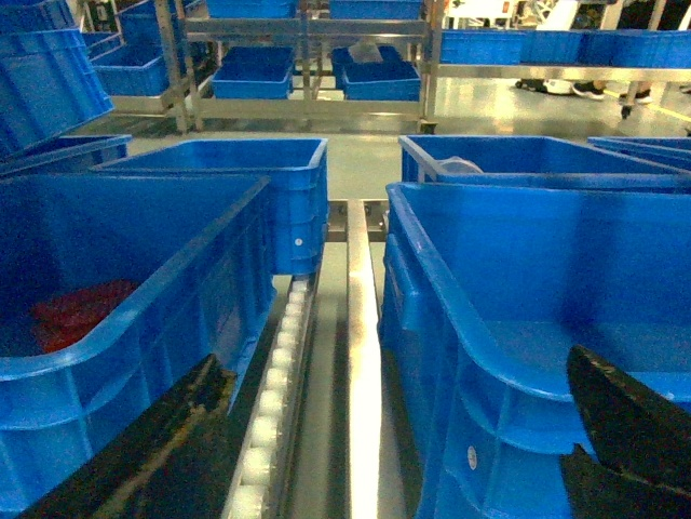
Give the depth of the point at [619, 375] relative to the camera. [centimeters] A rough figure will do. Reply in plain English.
The range from the camera to the point at [619, 375] is 9 cm.
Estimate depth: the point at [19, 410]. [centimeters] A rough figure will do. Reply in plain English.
Looking through the camera, the point at [19, 410] is about 18 cm away.
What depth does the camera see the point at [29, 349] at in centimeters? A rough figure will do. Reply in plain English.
Along the camera's viewing axis, the point at [29, 349] is 46 cm out.
